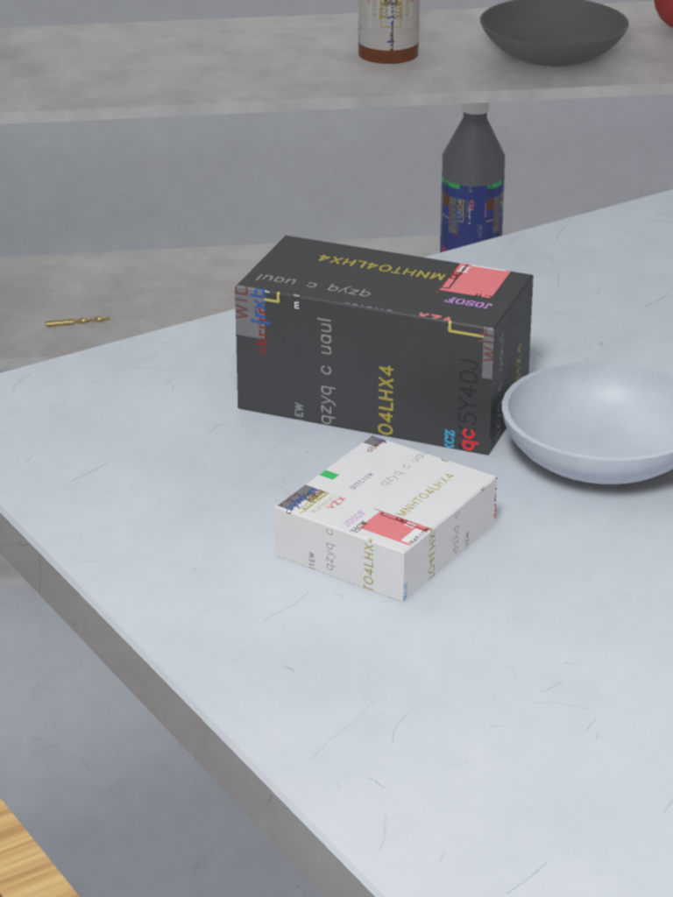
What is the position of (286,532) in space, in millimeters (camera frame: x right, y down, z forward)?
(-23, 39, 1043)

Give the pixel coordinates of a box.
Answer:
(382,342)

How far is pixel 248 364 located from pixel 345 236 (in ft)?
7.081

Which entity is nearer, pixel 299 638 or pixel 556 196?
pixel 299 638

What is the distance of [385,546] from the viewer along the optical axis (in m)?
1.011

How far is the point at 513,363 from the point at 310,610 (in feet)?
0.677

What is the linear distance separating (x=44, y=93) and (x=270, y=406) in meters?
1.166

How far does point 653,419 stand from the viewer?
3.777ft

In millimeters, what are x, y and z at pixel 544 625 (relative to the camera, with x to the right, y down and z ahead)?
(93, 79, 1004)

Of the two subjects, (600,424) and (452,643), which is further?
(600,424)

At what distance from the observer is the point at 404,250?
258.0 cm

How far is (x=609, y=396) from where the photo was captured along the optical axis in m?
1.164

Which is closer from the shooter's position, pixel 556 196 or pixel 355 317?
pixel 355 317

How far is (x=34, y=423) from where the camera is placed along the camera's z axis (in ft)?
3.824

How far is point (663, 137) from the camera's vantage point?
3640 millimetres

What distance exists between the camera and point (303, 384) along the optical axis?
45.51 inches

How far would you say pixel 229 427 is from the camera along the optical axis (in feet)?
3.813

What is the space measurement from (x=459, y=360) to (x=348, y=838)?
1.035ft
